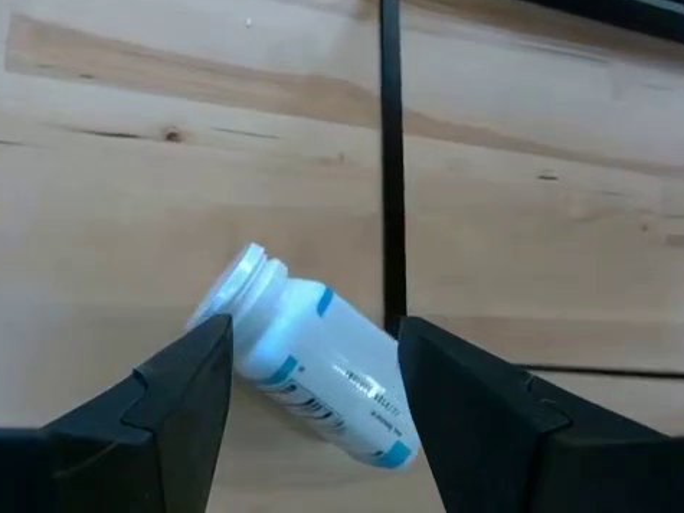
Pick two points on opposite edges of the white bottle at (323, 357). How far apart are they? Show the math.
Real size: about 3.9 cm
Endpoints: (286, 408), (358, 311)
Apparent size = sqrt((358 - 286)^2 + (408 - 311)^2) = 121 px
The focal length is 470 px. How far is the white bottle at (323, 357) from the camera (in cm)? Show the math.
Depth = focal length * real size / apparent size = 470 * 3.9 / 121 = 15.1 cm
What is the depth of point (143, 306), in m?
0.180
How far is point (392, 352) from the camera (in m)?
0.152
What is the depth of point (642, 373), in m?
0.251
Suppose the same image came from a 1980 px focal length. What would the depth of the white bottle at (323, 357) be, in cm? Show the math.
Depth = focal length * real size / apparent size = 1980 * 3.9 / 121 = 63.8 cm
